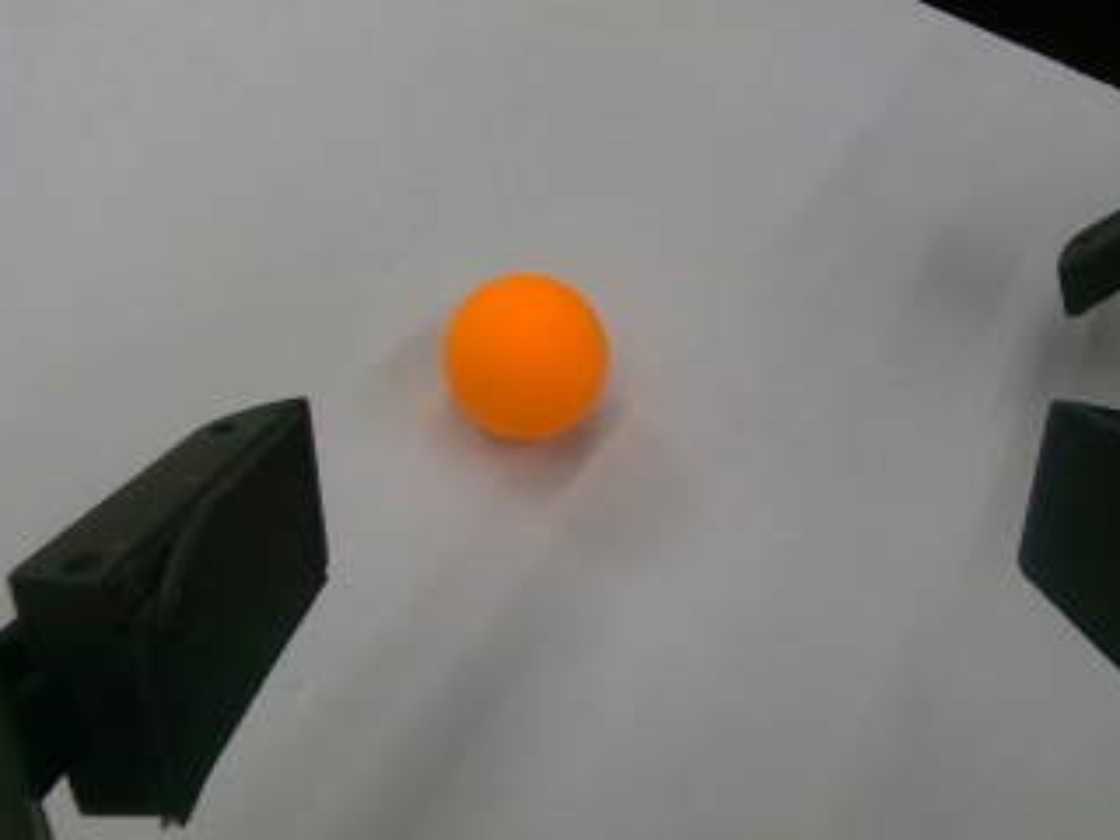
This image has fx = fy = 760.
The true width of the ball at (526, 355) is 3.8 cm.
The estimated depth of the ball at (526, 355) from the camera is 17.2 cm.
